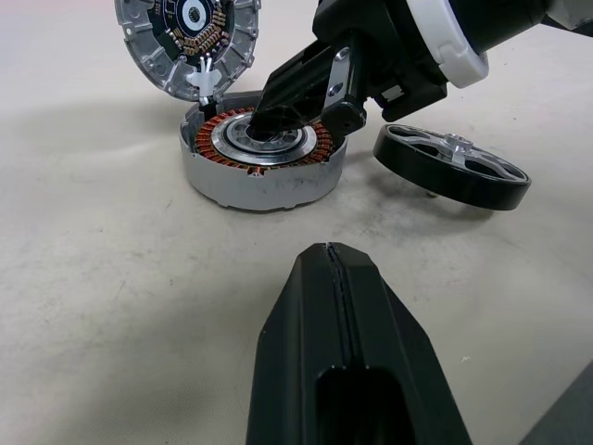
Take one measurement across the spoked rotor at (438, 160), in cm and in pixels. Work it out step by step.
Actual size ≈ 7.8 cm
Opposite edges: (380, 131), (519, 201)
Size in pixels = √((519 - 380)² + (201 - 131)²) = 156 px
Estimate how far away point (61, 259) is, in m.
0.159
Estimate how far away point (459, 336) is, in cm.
14.3
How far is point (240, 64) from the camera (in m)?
0.233
